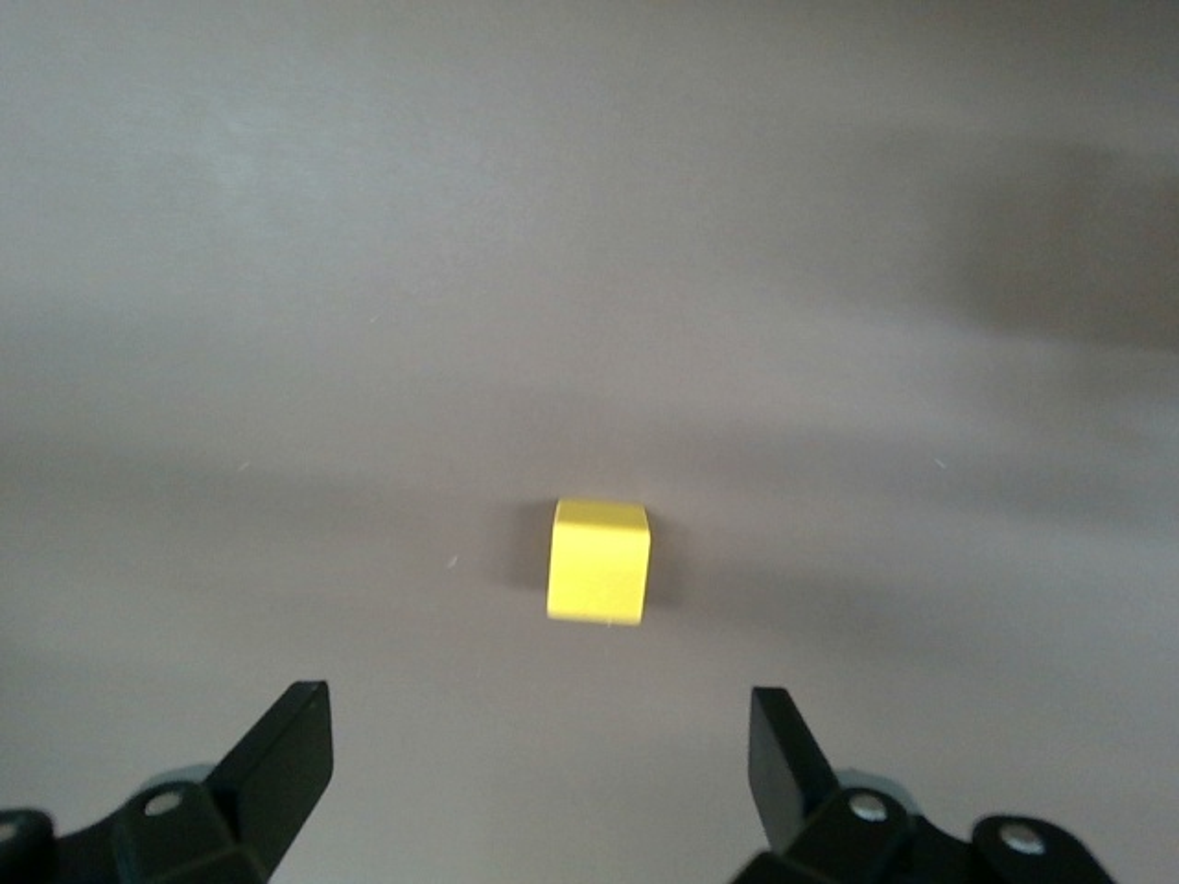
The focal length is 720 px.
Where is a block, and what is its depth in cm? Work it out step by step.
Pixel: (599, 557)
Edges: (594, 622), (604, 501)
Span in the image = sqrt((604 - 594)^2 + (622 - 501)^2) = 121 px
True span: about 6.7 cm
Depth = focal length * true span / span in the image = 720 * 6.7 / 121 = 39.9 cm
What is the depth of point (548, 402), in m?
0.396
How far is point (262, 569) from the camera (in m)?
0.416
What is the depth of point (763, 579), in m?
0.415
